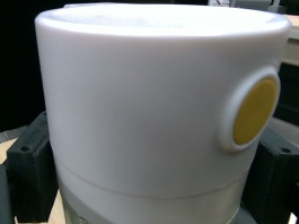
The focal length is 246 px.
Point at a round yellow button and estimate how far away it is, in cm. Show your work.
Pixel: (252, 111)
Opposite edges: (236, 142), (273, 79)
Size in the image = sqrt((273 - 236)^2 + (142 - 79)^2) = 73 px
Real size: about 1.7 cm
Distance = focal length * real size / size in the image = 246 * 1.7 / 73 = 5.7 cm
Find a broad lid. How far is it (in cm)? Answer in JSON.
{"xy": [152, 101], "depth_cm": 5.1}
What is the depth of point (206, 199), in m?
0.065
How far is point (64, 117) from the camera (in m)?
0.062
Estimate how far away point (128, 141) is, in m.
0.056
